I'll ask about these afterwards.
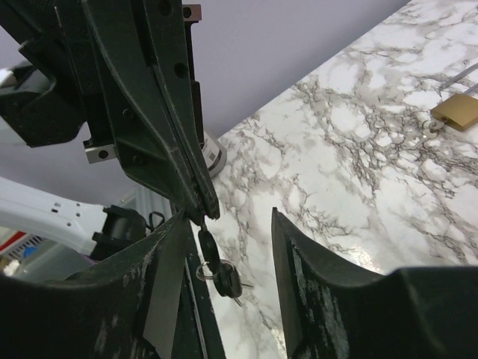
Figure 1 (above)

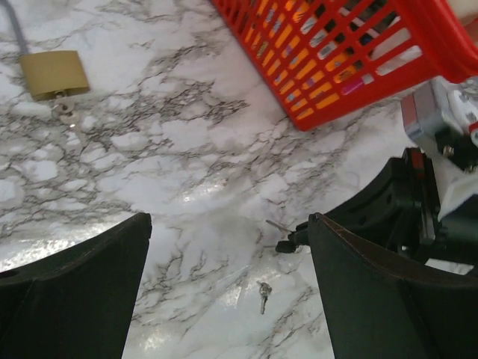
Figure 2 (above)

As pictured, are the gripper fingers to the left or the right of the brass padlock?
Right.
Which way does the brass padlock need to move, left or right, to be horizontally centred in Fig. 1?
Left.
